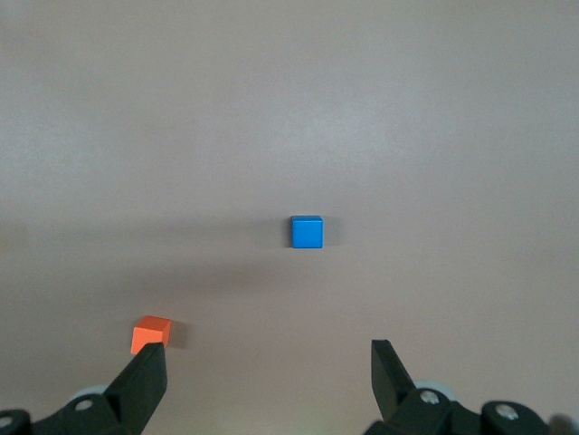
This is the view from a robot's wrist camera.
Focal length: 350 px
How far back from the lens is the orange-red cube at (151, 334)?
The orange-red cube at (151, 334) sits about 59.3 centimetres away.

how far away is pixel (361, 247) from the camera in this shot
62.9 centimetres.

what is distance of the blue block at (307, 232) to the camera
Its depth is about 57.5 centimetres.

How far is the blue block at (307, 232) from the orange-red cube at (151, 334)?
31.7 centimetres or so.

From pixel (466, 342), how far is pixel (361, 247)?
Around 27.6 centimetres, point to point.

